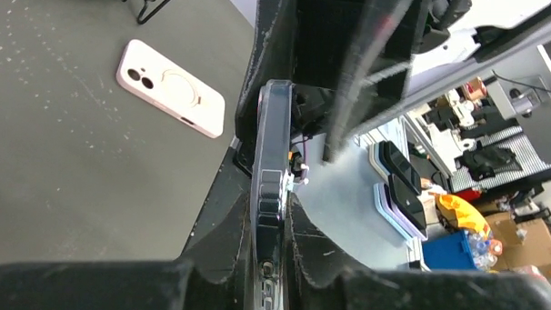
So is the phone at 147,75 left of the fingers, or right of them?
left
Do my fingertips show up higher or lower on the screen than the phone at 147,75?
lower
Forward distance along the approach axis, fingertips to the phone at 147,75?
261 millimetres
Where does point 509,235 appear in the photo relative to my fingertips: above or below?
below
